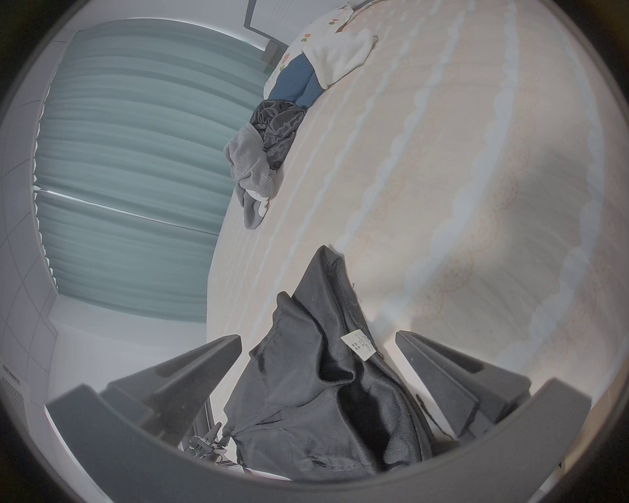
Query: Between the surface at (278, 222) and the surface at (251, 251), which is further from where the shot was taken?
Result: the surface at (251, 251)
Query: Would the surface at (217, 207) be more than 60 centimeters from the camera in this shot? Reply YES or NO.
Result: YES
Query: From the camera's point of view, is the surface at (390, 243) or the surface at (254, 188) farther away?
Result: the surface at (254, 188)
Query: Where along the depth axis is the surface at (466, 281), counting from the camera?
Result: roughly 7.8 centimeters
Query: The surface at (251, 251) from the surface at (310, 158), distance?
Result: roughly 25.8 centimeters
